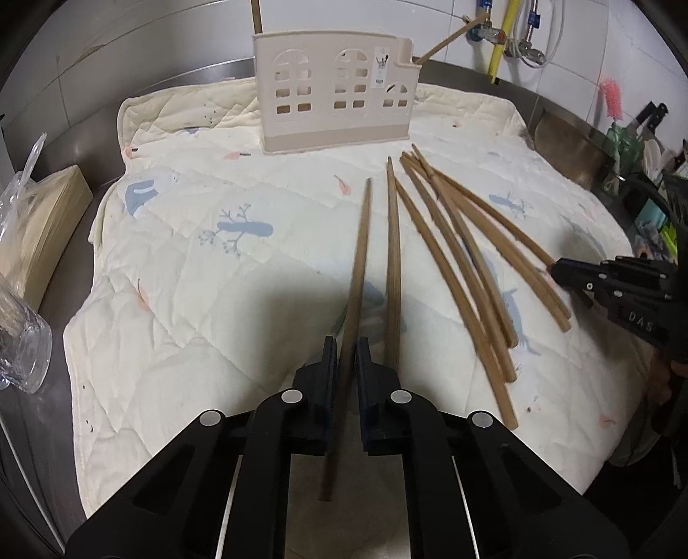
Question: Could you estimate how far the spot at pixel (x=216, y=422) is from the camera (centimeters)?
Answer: about 6.3 cm

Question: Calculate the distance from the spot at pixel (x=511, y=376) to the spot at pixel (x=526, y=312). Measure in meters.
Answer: about 0.054 m

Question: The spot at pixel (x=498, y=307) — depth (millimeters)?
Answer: about 149 mm

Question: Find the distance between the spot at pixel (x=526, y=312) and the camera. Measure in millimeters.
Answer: about 152 mm

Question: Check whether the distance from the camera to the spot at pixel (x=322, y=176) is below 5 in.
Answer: no

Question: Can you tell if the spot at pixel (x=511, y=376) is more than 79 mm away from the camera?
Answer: yes

